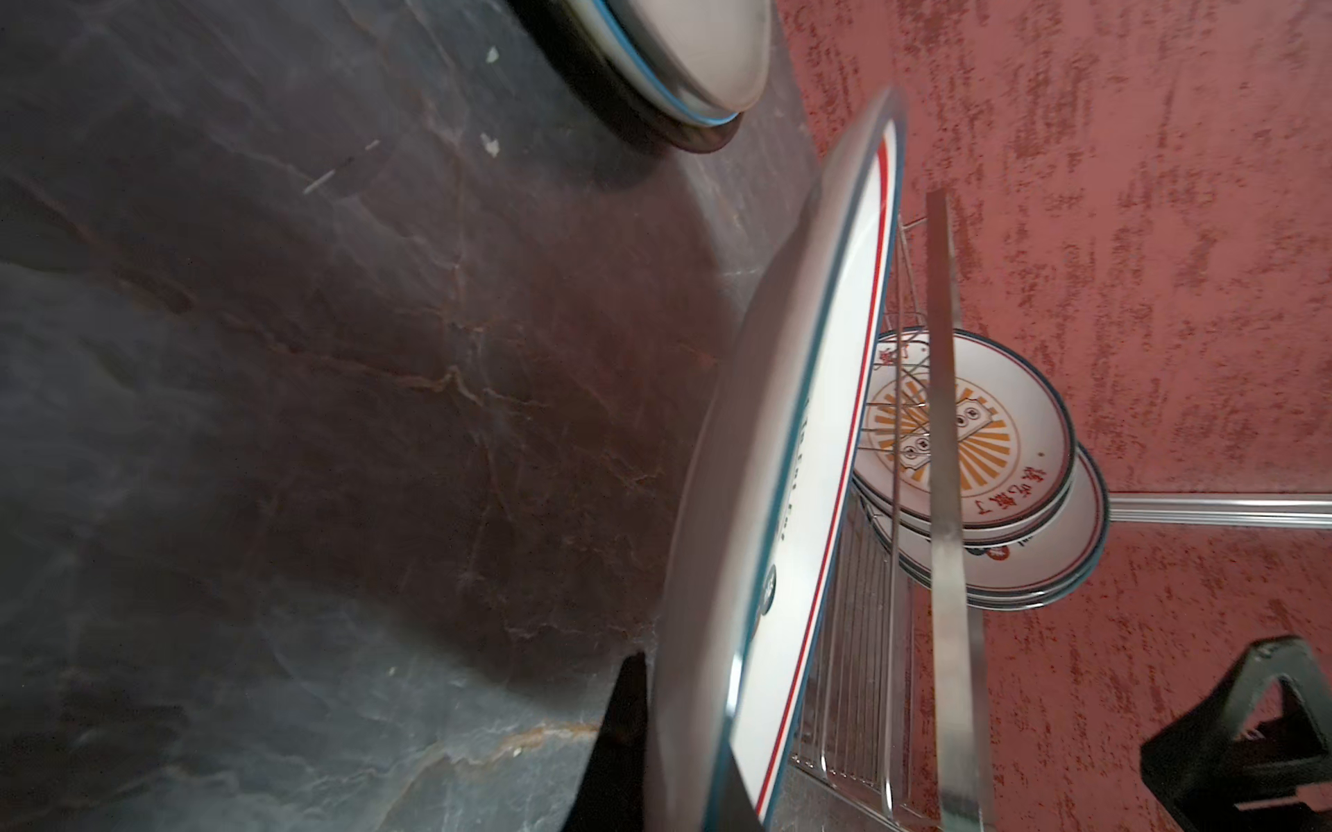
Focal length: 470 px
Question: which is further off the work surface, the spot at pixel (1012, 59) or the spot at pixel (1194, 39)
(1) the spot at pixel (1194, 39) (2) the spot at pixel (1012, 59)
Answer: 1

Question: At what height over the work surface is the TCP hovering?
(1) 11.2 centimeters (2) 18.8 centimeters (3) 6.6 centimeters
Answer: 3

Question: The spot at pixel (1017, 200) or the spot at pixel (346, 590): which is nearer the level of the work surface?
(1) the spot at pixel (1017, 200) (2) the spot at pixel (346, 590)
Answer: 2

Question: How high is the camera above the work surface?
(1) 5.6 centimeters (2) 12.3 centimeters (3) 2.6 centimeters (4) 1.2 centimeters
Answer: 2

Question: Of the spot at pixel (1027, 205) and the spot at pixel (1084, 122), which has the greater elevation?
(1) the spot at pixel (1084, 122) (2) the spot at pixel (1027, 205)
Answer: 1

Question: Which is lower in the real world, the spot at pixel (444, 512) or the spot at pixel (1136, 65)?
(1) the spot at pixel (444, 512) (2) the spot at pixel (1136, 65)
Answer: 1

